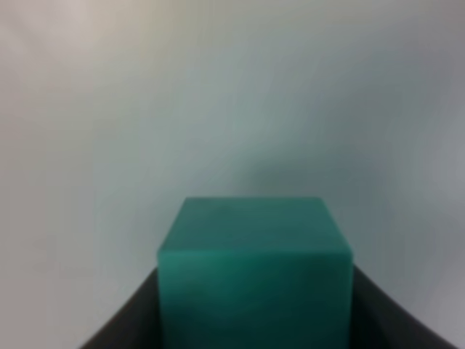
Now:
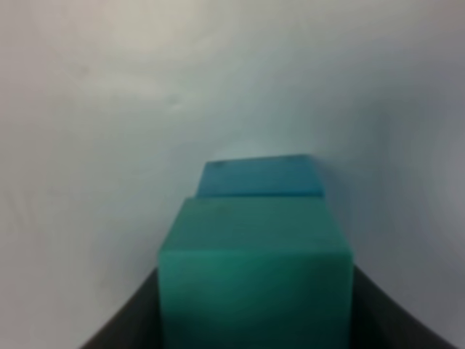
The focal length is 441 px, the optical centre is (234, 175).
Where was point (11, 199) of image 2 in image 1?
out of view
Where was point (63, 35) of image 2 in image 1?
out of view
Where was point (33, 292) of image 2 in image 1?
out of view
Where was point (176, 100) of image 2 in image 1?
out of view
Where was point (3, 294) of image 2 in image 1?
out of view
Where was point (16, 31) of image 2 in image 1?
out of view
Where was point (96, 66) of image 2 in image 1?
out of view
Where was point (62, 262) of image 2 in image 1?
out of view
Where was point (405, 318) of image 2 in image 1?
on the gripper
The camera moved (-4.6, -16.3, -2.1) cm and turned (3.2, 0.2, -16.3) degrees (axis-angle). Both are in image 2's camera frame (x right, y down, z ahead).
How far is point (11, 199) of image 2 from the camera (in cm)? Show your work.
Match in image 1: out of view, so can't triangulate
Depth by eye ≈ 18.6 cm
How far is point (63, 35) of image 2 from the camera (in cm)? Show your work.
Match in image 1: out of view, so can't triangulate
Depth by eye ≈ 17.0 cm
